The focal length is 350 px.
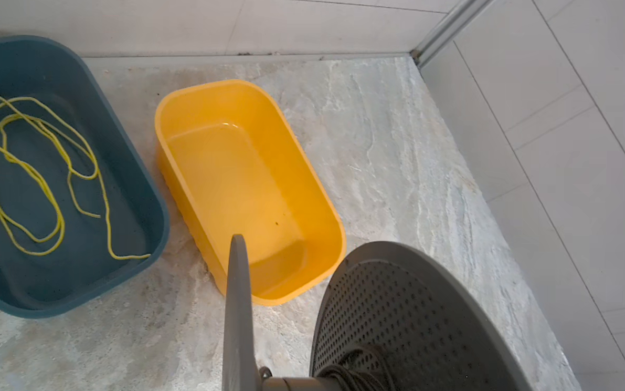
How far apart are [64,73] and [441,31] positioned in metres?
0.712

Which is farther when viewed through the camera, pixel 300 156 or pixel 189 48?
pixel 189 48

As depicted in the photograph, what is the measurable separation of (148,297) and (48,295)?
9.5 centimetres

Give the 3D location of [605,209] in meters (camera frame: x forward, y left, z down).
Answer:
(0.696, -0.463, 0.031)

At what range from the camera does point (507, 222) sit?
79.8cm

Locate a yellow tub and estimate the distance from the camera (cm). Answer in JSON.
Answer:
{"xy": [229, 177], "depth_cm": 44.7}

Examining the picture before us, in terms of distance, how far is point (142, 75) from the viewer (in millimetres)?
447

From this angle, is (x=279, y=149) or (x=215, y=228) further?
(x=279, y=149)

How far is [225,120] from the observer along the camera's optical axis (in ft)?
1.543

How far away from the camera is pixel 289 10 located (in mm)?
570

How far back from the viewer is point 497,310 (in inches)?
25.05

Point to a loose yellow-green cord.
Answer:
[22,172]

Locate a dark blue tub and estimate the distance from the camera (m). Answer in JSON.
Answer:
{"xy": [77, 270], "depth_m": 0.300}

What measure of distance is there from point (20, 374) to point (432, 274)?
0.337m

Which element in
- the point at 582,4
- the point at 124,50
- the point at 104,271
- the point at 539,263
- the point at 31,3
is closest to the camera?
the point at 104,271

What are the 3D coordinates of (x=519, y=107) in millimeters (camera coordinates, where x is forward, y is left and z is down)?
(766, -358, -137)

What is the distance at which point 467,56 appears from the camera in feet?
2.671

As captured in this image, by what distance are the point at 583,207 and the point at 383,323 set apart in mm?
708

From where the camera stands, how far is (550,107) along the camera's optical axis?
73.4 centimetres

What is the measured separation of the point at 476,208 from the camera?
72.3cm
